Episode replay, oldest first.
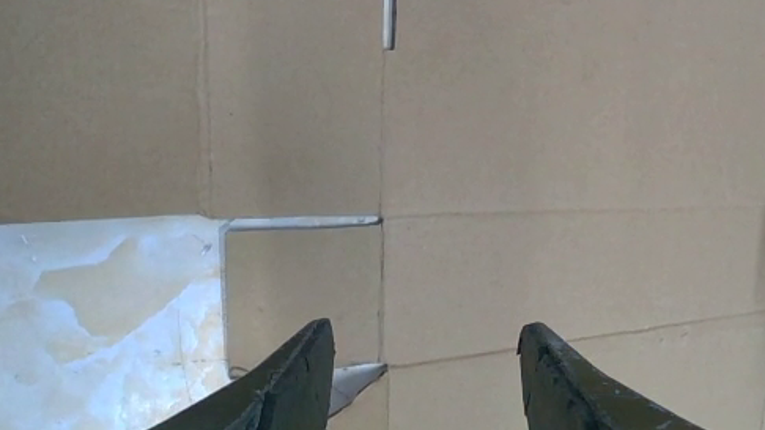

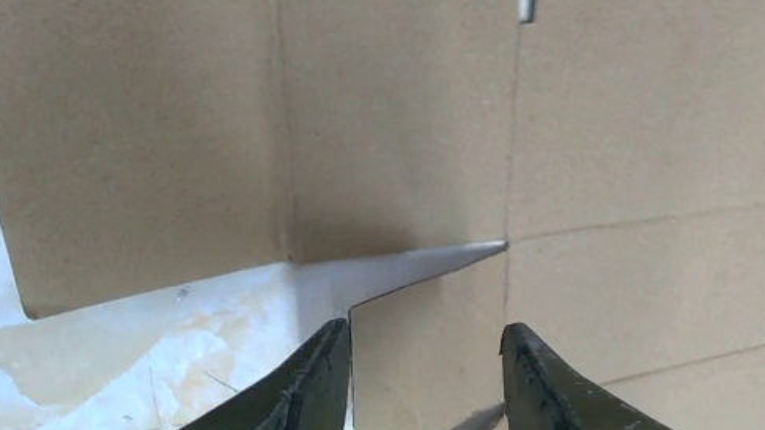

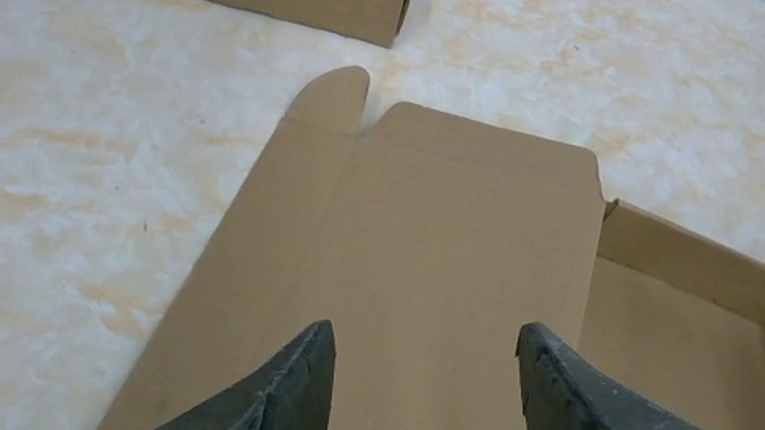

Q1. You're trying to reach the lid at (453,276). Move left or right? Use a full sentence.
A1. To bring the tool in line with the lid at (453,276), nudge it right.

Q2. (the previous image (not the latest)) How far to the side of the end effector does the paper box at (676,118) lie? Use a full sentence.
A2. With respect to the gripper tips, the lateral displacement of the paper box at (676,118) is 7.4 cm to the right.

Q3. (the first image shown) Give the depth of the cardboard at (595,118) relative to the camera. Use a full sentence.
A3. The estimated depth of the cardboard at (595,118) from the camera is 27.2 cm.

